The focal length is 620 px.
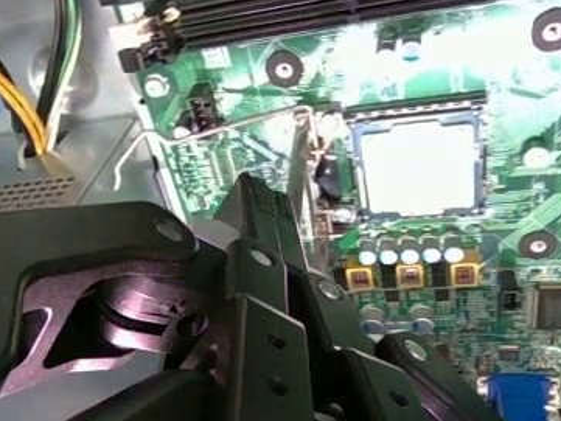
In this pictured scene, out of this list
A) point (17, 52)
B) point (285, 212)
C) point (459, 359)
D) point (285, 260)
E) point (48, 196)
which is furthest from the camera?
point (459, 359)

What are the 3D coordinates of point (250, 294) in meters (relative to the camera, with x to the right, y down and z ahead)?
(-0.005, 0.015, 0.106)

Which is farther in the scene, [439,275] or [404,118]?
[439,275]

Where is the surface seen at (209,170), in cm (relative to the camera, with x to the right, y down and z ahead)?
(-2.6, -1.5, 22.5)

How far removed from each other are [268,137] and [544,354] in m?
0.14

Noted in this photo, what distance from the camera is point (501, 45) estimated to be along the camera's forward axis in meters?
0.18

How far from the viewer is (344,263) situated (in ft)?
0.78

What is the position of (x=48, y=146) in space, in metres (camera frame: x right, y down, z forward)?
(-0.083, -0.023, 0.215)

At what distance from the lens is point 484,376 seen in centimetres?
26.4

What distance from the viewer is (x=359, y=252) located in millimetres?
229

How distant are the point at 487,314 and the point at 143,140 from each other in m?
0.15

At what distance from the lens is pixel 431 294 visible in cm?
24.3

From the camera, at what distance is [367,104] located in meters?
0.20

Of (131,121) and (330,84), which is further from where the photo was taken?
(131,121)

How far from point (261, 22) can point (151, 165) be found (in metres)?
0.08

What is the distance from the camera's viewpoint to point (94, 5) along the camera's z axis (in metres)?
0.20

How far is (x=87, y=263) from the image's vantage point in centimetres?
9.3

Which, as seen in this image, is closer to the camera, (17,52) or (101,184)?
(101,184)

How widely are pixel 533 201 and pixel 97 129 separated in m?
0.15

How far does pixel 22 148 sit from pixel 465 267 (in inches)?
6.42

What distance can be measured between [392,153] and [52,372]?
0.446 ft

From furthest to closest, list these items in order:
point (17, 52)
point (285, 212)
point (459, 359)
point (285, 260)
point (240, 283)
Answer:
point (459, 359) → point (17, 52) → point (285, 212) → point (285, 260) → point (240, 283)

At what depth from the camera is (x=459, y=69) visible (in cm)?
19.1
